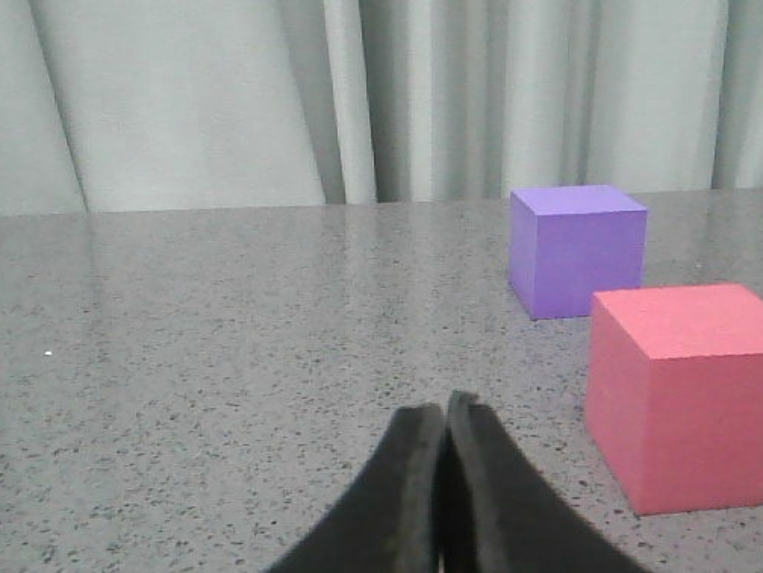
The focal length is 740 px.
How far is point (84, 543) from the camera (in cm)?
24.3
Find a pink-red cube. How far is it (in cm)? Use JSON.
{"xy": [704, 394], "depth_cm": 23.8}
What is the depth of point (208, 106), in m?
0.612
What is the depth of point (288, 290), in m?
0.454
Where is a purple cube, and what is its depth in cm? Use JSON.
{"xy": [576, 247], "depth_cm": 39.5}
